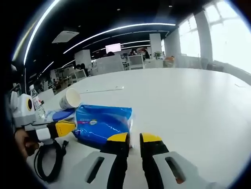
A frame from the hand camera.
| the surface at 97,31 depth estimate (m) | 3.0 |
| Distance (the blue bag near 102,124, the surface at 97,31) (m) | 4.7 |
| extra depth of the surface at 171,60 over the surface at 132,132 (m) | 2.4 |
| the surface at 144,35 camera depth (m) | 4.6 |
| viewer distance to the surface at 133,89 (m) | 0.4 |
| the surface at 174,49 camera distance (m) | 3.8 |
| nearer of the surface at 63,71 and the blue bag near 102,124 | blue bag near 102,124 |
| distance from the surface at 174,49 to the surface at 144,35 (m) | 2.3 |
